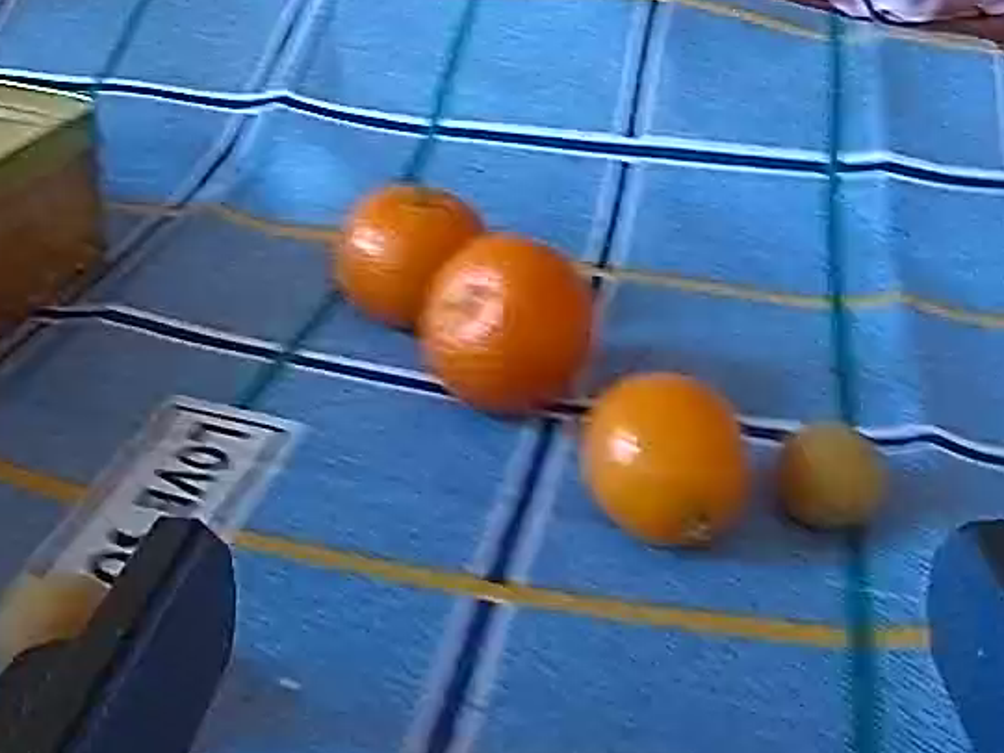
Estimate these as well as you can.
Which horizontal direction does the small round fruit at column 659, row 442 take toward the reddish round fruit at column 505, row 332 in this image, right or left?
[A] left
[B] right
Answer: A
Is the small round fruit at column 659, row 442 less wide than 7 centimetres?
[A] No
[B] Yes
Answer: B
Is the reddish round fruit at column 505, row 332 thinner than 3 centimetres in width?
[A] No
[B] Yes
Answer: A
